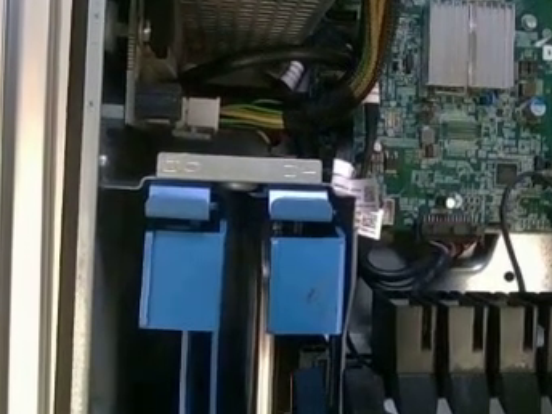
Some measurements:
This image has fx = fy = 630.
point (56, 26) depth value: 312 millimetres
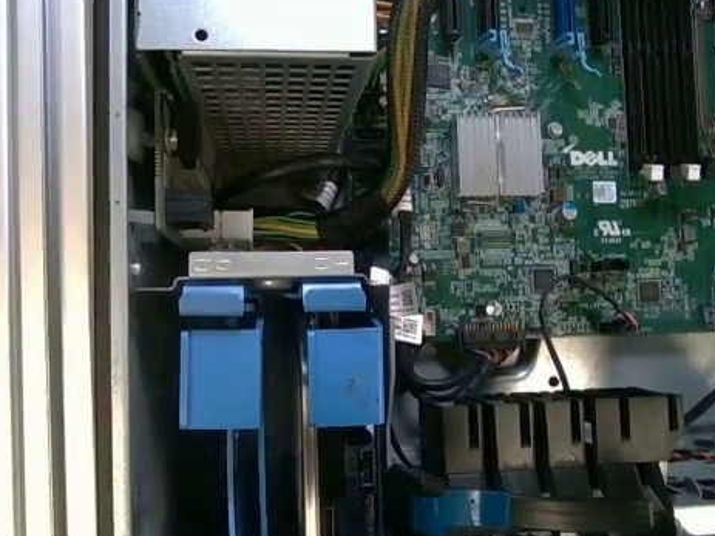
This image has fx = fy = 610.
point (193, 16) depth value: 153 millimetres
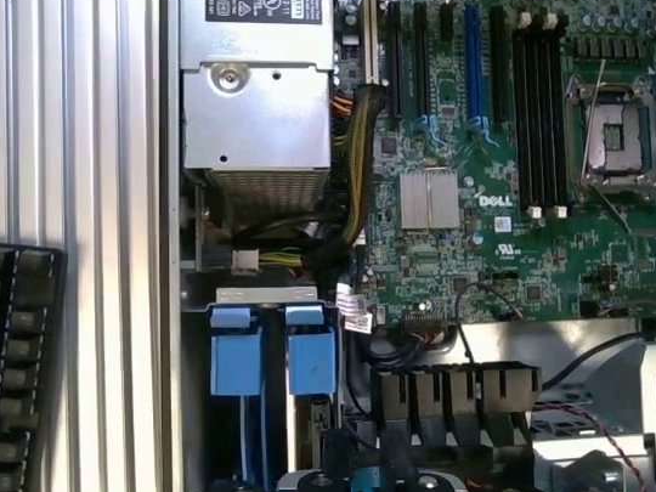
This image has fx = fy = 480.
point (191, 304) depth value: 207 millimetres
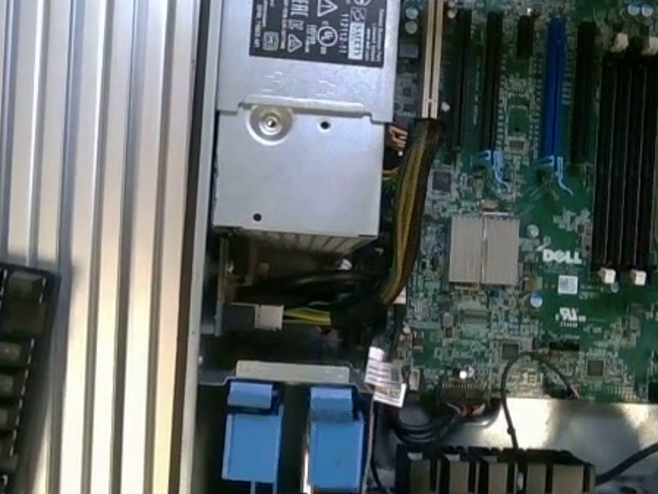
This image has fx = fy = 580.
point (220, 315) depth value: 234 millimetres
